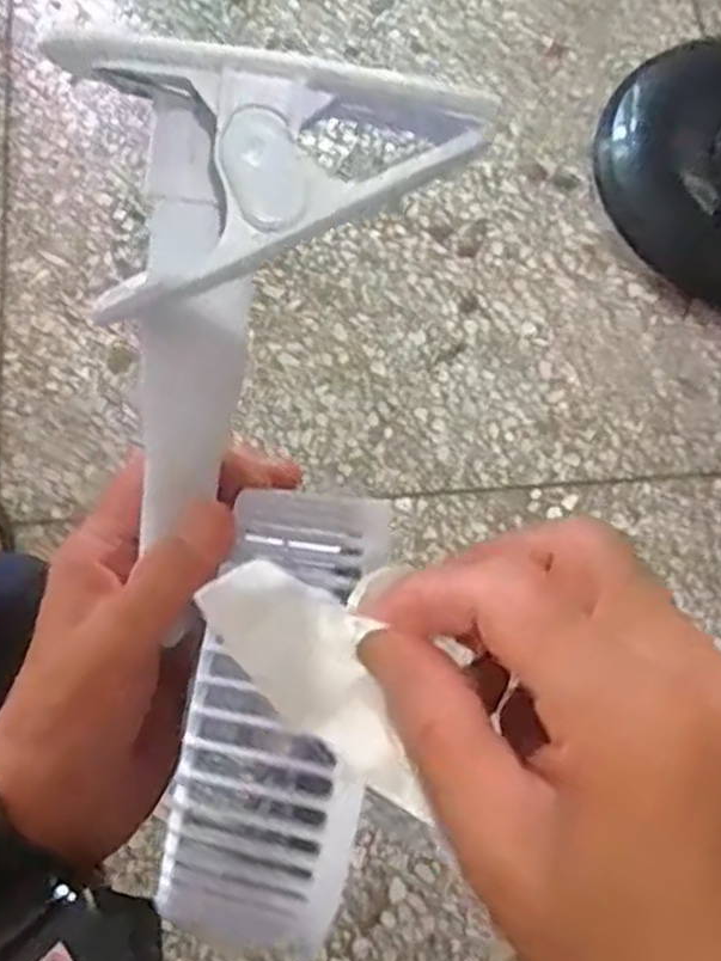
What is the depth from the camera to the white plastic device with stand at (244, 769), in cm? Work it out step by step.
Edges: (341, 61), (170, 924)
Real size across the view ≈ 25.7 cm
Size in the image = √((341 − 170)² + (924 − 61)²) = 880 px
Focal length ≈ 900 px
Distance from the camera = focal length × real size ÷ size in the image = 900 × 25.7 ÷ 880 = 26.3 cm
